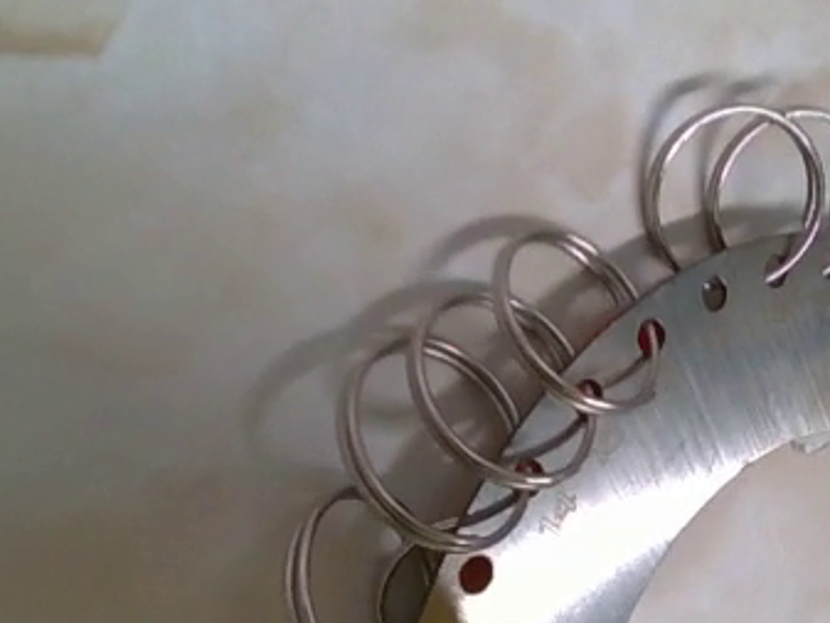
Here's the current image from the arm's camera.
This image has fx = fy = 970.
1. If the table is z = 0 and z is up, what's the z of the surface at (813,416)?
Roughly 0.000 m
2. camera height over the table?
Roughly 0.091 m
